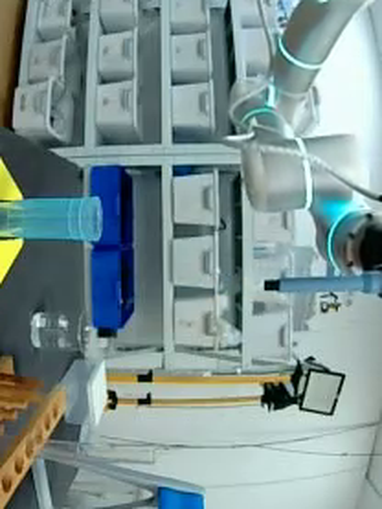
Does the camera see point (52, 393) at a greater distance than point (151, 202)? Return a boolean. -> False
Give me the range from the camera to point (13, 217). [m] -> 0.11 m.
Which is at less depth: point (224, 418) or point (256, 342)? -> Point (256, 342).
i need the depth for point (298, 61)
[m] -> 0.65 m.
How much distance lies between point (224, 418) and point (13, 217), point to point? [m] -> 2.83 m.
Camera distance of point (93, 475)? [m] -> 2.66 m.
